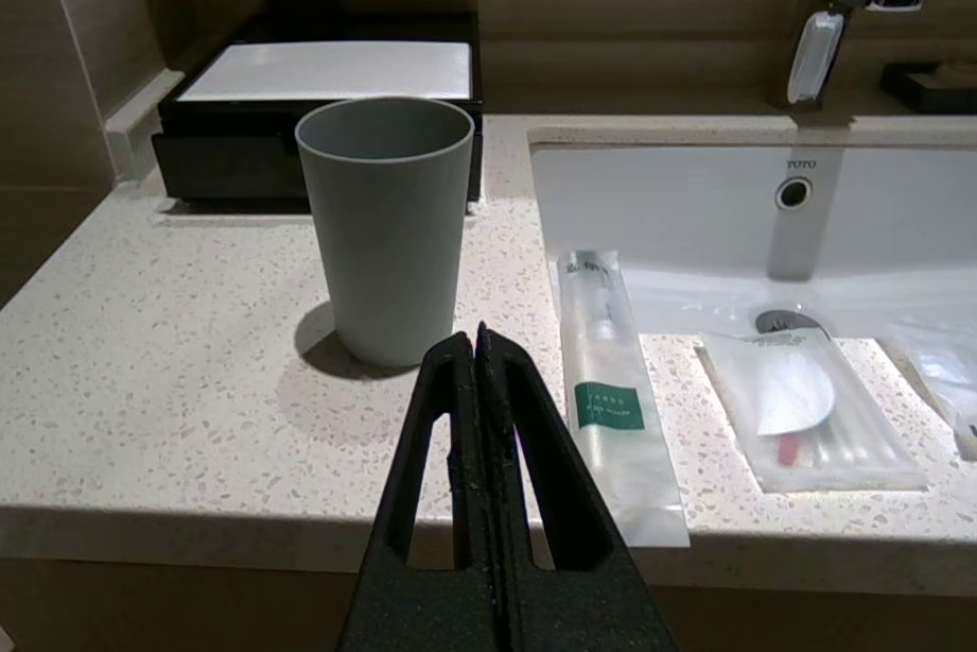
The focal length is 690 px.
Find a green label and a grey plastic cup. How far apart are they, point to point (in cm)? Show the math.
Green label: at (608, 405), depth: about 30.8 cm
Grey plastic cup: at (390, 263), depth: about 30.6 cm
Offset across the image: about 11.5 cm
Depth offset = 30.8 - 30.6 = 0.2 cm
Straight-line distance = sqrt(offset across the image^2 + depth offset^2) = sqrt(11.5^2 + 0.2^2) = 11.5 cm
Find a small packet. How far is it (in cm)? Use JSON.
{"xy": [820, 444], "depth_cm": 29.7}
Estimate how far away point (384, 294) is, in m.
0.318
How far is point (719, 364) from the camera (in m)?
0.338
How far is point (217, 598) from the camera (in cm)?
33.2
